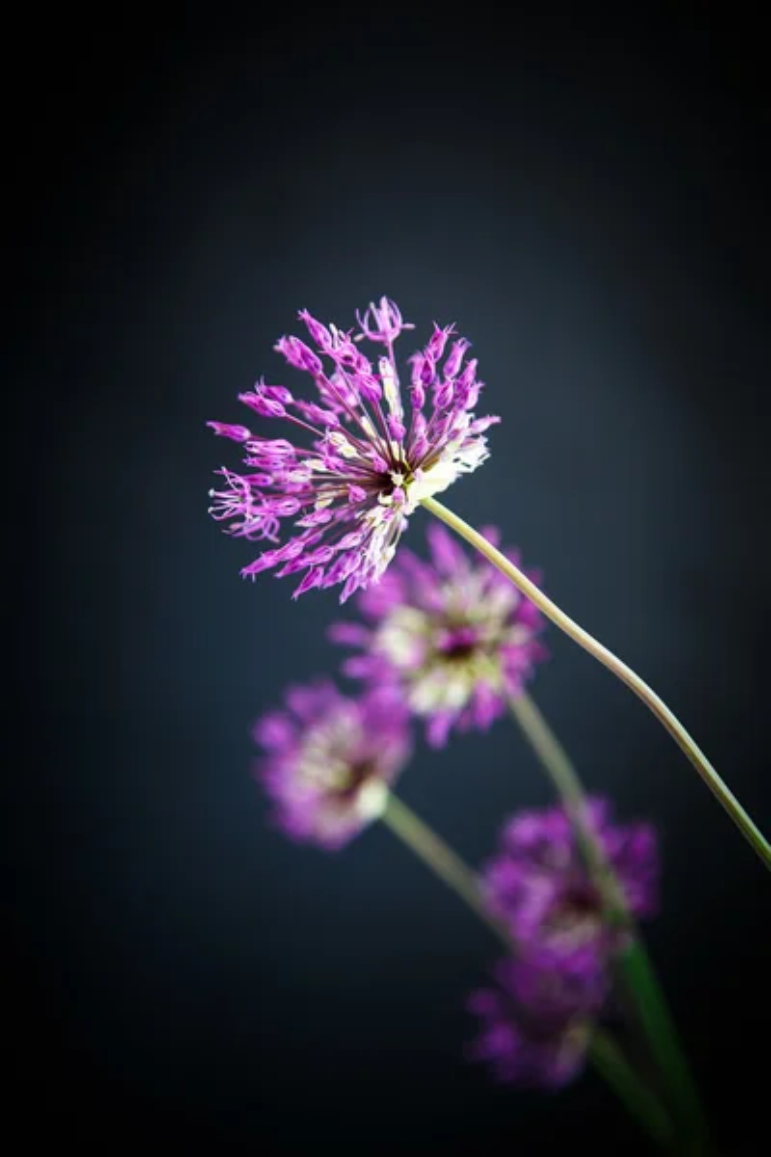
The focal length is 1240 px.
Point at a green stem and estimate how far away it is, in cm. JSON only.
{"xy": [615, 905], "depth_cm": 33.3}
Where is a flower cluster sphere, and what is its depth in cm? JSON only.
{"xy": [351, 452], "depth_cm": 25.7}
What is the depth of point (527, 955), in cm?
35.2
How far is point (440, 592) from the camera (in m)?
0.347
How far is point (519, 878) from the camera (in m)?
0.360
